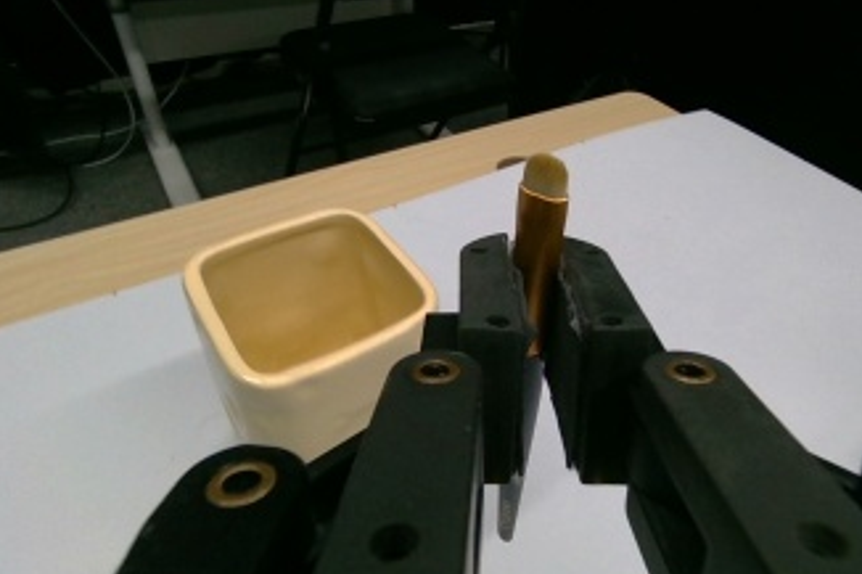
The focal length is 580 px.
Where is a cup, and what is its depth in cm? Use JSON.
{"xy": [302, 326], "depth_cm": 28.5}
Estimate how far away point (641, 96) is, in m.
0.690
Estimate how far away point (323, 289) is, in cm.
27.9
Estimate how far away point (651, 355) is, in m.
0.080
